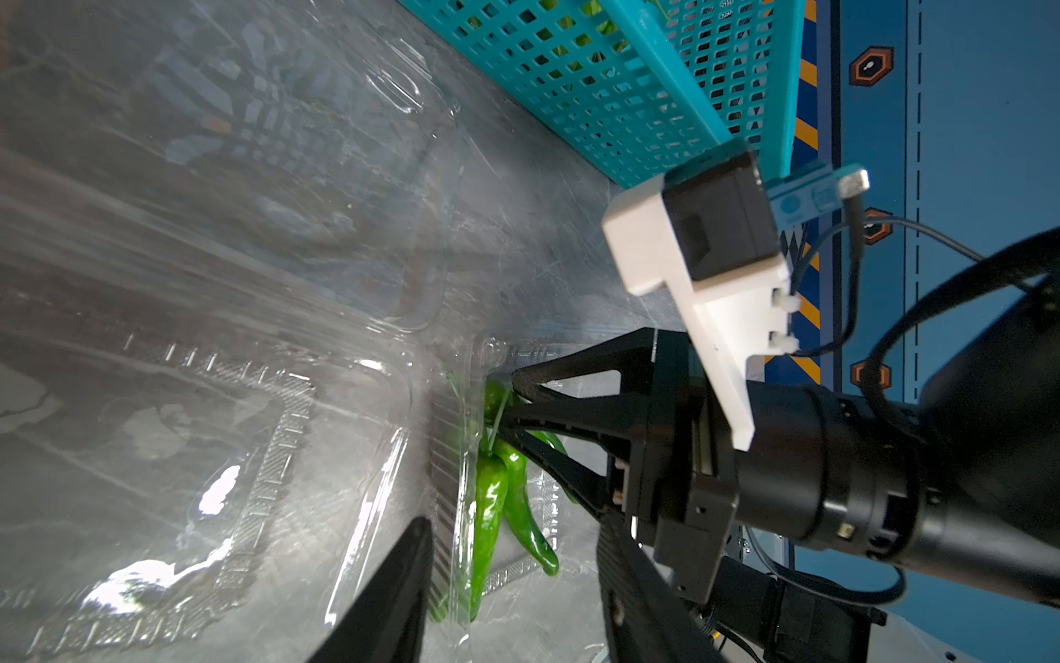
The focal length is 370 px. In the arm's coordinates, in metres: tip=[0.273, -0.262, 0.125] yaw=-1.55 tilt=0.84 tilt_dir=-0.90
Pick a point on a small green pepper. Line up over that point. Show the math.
Small green pepper: pixel (517, 505)
Going straight down, the gripper lands at: (368, 440)
Offset right in the image: about 0.082 m
Offset up in the image: about -0.050 m
Image right, in the arm's axes = (cos(yaw), sin(yaw)) = (cos(-1.55), sin(-1.55)) = (0.021, -1.000)
Image up, in the arm's axes = (-sin(yaw), cos(yaw)) = (1.000, 0.021)
Move = offset right * image right + offset up * image up = 0.082 * (0.021, -1.000) + (-0.050) * (1.000, 0.021) = (-0.048, -0.083) m
Goal = tip + move = (0.273, -0.262) + (-0.048, -0.083) = (0.225, -0.345) m
Length of the move = sqrt((-0.048)^2 + (-0.083)^2) = 0.096 m
Already lined up (within 0.02 m)? 0.096 >= 0.02, so no
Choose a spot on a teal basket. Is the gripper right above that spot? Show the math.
Teal basket: pixel (646, 88)
Going straight down, the gripper lands at: (368, 440)
Offset right in the image: about 0.095 m
Offset up in the image: about 0.152 m
Image right, in the arm's axes = (cos(yaw), sin(yaw)) = (cos(-1.55), sin(-1.55)) = (0.021, -1.000)
Image up, in the arm's axes = (-sin(yaw), cos(yaw)) = (1.000, 0.021)
Move = offset right * image right + offset up * image up = 0.095 * (0.021, -1.000) + 0.152 * (1.000, 0.021) = (0.154, -0.092) m
Goal = tip + move = (0.273, -0.262) + (0.154, -0.092) = (0.427, -0.354) m
Length of the move = sqrt(0.154^2 + (-0.092)^2) = 0.179 m
Lined up (within 0.02 m)? 0.179 >= 0.02, so no
